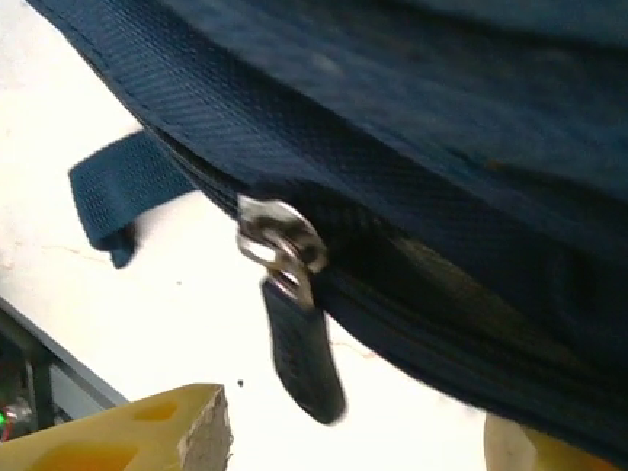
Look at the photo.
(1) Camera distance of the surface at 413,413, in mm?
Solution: 134 millimetres
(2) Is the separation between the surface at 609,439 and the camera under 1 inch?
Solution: No
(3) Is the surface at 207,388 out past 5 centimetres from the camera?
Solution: Yes
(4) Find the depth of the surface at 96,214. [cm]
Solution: 19.7 centimetres
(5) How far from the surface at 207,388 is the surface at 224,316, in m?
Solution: 0.090 metres
